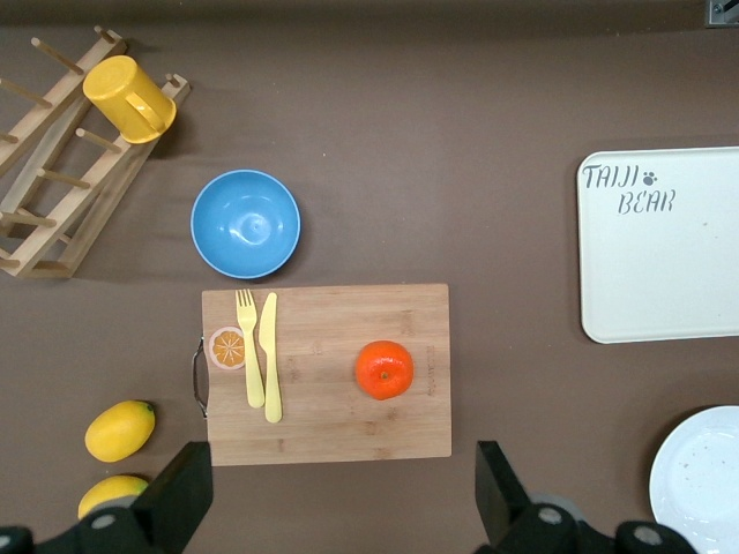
Is the orange at (x=383, y=369)'s width under 5cm? True or false?
false
How distant is the white plate at (x=658, y=208) from the orange at (x=383, y=369)? In cm, please. Answer in a sentence.
The distance separating the orange at (x=383, y=369) and the white plate at (x=658, y=208) is roughly 45.0cm.
Find the distance between the cutting board at (x=331, y=421) and the camera. In cm, please. Answer in a sentence.
The distance between the lens and the cutting board at (x=331, y=421) is 60.6cm.
